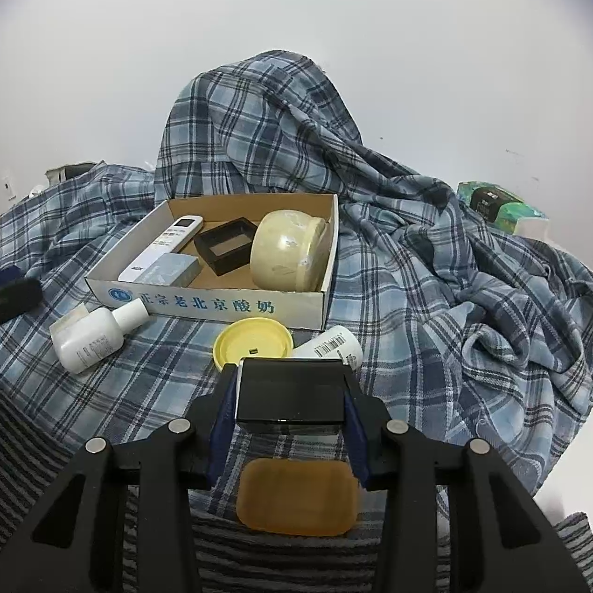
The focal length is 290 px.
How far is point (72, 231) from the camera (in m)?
0.366
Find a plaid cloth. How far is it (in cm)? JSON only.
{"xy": [485, 332], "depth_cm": 15.9}
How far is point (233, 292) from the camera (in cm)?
20.9
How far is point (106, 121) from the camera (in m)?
0.433
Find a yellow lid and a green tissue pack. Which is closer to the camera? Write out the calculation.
Yellow lid: pixel (255, 337), depth ≈ 21.2 cm
Green tissue pack: pixel (496, 204), depth ≈ 29.5 cm
Depths: 21.2 < 29.5
Answer: yellow lid
